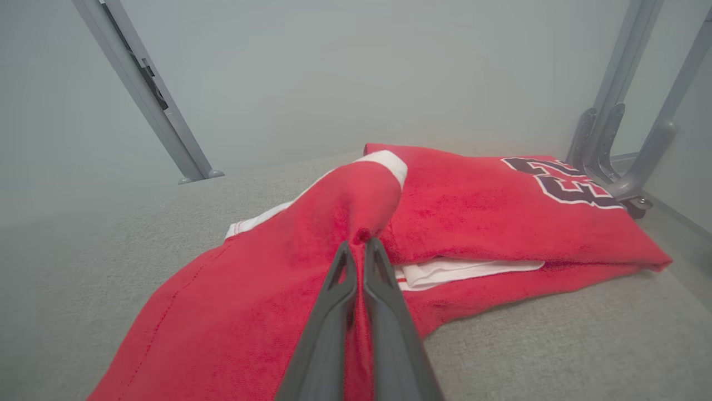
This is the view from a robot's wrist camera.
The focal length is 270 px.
Ranking the red cloth seen at (473, 206) and the spot at pixel (483, 70) by distance from the camera, which comes out farther?
The spot at pixel (483, 70)
Given the spot at pixel (204, 104) and the spot at pixel (89, 343), return the one farther from the camera.
The spot at pixel (204, 104)
What's the distance to the spot at pixel (450, 213) from the camera position?
21.3 centimetres
